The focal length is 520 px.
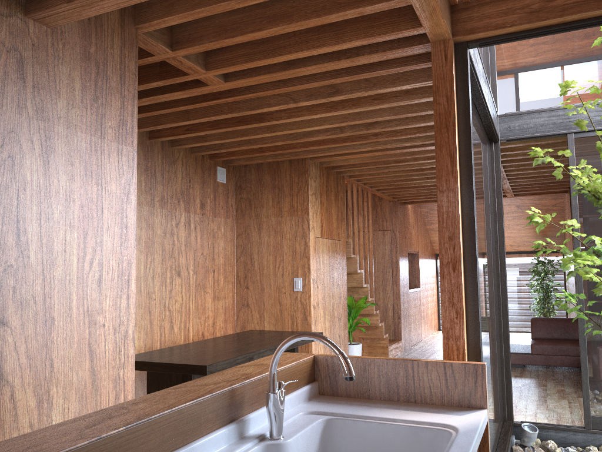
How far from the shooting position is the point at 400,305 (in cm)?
791

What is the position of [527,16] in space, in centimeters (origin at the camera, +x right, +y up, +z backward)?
(97, 94, -231)

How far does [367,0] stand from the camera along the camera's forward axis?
213 centimetres

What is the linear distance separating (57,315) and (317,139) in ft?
9.90

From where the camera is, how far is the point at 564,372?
6118 mm

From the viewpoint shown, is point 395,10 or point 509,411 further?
point 509,411

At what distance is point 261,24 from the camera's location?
2332mm

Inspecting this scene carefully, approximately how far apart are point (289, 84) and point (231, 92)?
1.29 feet

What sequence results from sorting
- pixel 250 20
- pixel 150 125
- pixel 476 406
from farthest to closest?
pixel 150 125 > pixel 250 20 > pixel 476 406

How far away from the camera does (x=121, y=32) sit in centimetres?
219

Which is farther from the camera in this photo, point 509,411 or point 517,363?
point 517,363

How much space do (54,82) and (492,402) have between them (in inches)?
123

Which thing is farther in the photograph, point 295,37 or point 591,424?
point 591,424

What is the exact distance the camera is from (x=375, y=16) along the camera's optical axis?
7.90ft

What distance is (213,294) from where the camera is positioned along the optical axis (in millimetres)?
4880

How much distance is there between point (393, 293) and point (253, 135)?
5.14m

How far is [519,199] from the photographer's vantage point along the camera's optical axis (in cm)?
885

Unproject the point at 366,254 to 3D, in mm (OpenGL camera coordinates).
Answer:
(729, -326, -6663)

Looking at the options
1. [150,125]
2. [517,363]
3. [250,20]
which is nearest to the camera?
[250,20]

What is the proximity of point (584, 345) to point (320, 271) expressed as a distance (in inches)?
92.4

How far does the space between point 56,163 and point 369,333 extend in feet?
18.8

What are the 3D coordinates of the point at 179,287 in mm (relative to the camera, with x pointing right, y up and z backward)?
(-1104, -496, -4428)

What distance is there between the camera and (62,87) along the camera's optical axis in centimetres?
190
